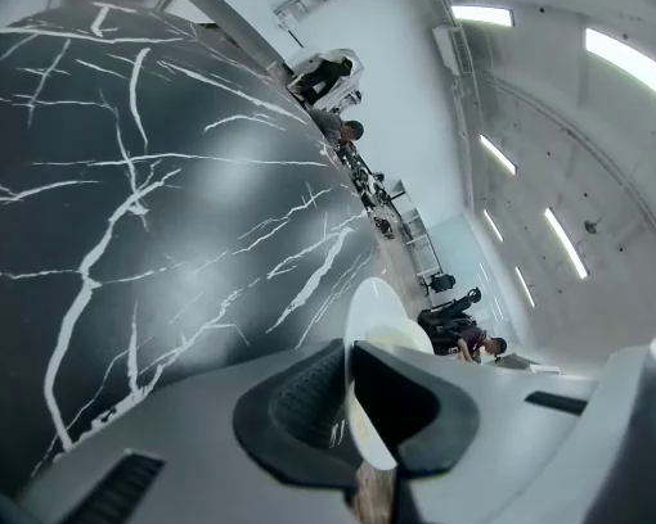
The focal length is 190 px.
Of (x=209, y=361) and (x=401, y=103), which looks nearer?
(x=209, y=361)

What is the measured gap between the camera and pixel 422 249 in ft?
17.613

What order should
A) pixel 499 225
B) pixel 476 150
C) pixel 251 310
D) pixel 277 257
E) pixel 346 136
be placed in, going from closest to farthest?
pixel 251 310 < pixel 277 257 < pixel 346 136 < pixel 476 150 < pixel 499 225

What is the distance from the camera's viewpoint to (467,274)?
16.488 ft

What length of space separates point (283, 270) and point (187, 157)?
0.491ft

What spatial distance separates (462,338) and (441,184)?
194.21 inches

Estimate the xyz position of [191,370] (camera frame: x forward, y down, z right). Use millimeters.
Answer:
(107, 71, -90)

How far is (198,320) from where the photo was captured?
0.124m

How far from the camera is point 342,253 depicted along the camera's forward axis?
0.346 metres

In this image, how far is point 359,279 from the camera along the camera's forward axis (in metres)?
0.369

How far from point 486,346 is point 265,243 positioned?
8.102 feet

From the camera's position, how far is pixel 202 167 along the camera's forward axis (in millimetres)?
162

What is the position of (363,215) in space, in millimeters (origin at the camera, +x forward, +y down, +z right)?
(534, -134, 99)

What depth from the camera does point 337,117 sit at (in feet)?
4.860

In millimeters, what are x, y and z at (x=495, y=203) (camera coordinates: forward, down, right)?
(4717, -1817, 5319)

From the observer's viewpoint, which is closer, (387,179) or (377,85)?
(377,85)

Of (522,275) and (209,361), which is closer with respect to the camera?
(209,361)

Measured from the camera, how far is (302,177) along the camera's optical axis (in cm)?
32.1

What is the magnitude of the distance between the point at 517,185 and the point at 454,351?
442.0cm

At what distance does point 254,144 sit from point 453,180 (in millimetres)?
6382

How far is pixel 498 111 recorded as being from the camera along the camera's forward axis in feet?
7.757

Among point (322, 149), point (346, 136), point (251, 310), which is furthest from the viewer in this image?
point (346, 136)

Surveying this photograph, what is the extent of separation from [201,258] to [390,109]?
181.77 inches
